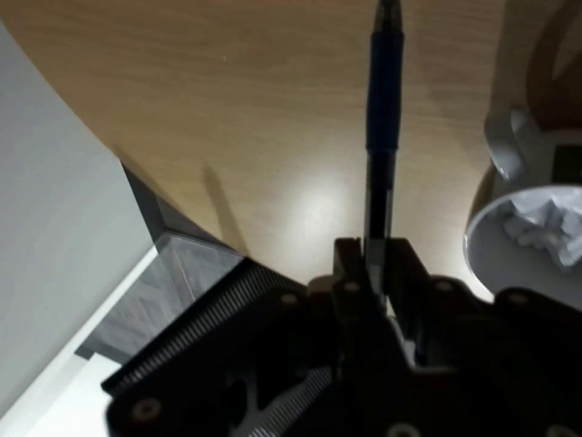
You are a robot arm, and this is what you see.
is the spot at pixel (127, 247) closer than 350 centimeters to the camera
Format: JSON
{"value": true}

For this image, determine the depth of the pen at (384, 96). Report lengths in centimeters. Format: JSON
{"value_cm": 16.1}

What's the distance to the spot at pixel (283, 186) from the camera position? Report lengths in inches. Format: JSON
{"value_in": 19.3}

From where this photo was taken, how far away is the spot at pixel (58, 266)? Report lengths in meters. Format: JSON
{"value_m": 1.312}

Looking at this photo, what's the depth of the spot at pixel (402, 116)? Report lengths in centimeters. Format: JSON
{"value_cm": 37.0}

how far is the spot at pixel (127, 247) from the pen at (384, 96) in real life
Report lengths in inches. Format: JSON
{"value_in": 64.1}

